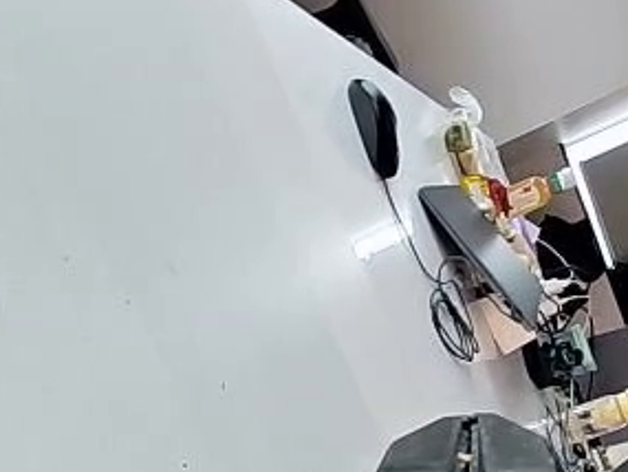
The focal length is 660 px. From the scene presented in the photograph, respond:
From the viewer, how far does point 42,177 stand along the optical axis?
0.297 metres

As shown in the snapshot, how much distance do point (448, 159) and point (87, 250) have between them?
1.012 metres

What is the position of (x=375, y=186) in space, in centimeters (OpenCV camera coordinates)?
(6.6, -5.2, 73.3)

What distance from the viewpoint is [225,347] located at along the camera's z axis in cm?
34.9

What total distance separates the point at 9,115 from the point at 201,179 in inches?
4.69

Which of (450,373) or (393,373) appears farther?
(450,373)

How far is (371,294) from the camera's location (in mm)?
577

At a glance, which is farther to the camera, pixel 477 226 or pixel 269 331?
pixel 477 226

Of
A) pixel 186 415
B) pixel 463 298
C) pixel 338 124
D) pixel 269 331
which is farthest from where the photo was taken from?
pixel 463 298

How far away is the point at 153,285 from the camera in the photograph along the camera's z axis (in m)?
0.323

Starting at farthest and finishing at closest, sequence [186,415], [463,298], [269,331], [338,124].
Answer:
[463,298]
[338,124]
[269,331]
[186,415]

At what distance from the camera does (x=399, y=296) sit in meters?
0.649

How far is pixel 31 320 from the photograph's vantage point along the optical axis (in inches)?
10.02

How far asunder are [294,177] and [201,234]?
6.47 inches

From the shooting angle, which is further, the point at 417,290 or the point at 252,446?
the point at 417,290

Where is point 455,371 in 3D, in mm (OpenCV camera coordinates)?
(152, 144, 712)

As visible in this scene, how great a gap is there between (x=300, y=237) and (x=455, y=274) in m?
0.449

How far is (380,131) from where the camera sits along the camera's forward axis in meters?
0.757

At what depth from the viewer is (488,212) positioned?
1196 mm

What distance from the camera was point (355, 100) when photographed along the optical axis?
763mm

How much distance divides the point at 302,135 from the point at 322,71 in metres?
0.149

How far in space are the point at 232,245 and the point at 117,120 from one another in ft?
0.270

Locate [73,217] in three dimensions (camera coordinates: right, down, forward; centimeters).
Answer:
(-9.3, -0.5, 30.1)
